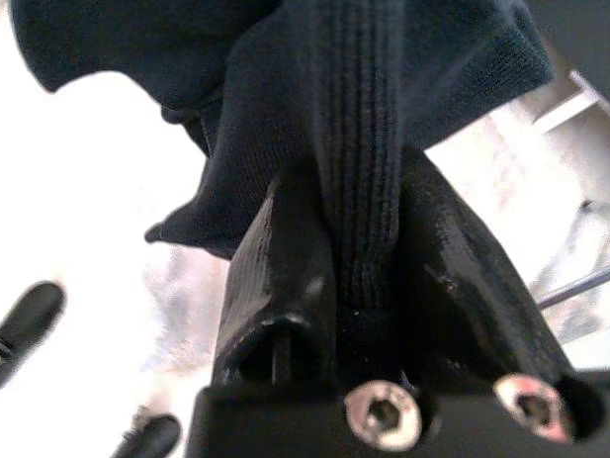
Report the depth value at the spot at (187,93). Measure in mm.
About 130 mm
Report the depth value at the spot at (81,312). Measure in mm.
About 660 mm
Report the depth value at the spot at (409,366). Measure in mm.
About 62 mm
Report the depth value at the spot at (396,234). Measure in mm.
About 64 mm
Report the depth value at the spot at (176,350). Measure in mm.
About 683 mm
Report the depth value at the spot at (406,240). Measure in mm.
About 63 mm
